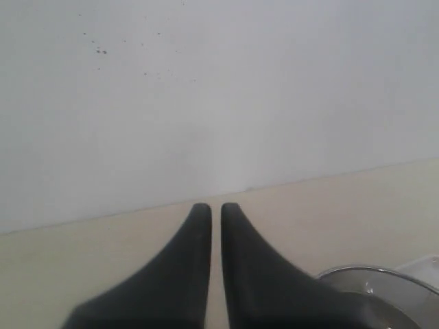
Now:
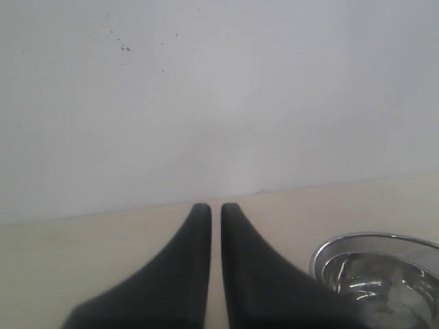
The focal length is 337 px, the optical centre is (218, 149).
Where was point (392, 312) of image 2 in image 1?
out of view
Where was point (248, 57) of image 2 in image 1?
[239, 54]
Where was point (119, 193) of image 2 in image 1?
[104, 198]
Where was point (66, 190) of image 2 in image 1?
[49, 199]
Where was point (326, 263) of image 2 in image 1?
hidden
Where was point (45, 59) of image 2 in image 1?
[11, 68]
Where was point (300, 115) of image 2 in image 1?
[294, 111]
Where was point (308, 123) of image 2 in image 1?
[301, 118]
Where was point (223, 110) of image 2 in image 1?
[212, 111]
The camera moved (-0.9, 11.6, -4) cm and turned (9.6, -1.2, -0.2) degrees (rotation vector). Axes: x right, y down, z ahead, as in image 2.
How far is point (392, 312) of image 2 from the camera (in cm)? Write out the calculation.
Same point in image 1: out of view, so can't triangulate
Depth by eye ≈ 37.1 cm
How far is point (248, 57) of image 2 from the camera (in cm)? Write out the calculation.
Same point in image 1: (239, 54)
Lens distortion: small
With the camera's turn undone = (239, 54) rotated by (-9.6, 1.2, 0.2) degrees = (246, 113)
Shift in y = 113 - 57 = 56 px
Pixels from centre = 113 - 149 = -36 px
Depth = (focal length * move down - pixels from centre * move ahead) / shift = (337 * 11.6 - (-36) * (-4)) / 56 = (3909.2 - 144) / 56 = 3765.2 / 56 = 67.2 cm
